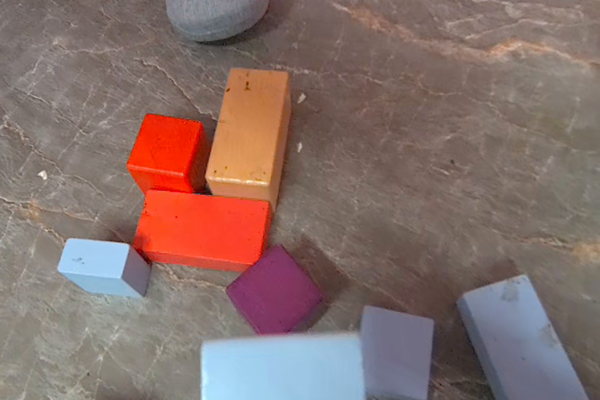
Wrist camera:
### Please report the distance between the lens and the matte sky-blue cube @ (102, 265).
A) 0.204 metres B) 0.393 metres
A

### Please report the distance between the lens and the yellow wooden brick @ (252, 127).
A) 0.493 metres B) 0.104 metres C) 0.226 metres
C

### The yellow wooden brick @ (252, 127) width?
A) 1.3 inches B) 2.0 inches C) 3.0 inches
A

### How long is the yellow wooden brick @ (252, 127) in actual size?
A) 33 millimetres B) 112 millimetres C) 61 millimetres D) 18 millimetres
C

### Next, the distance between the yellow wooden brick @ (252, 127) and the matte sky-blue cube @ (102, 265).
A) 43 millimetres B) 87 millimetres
B

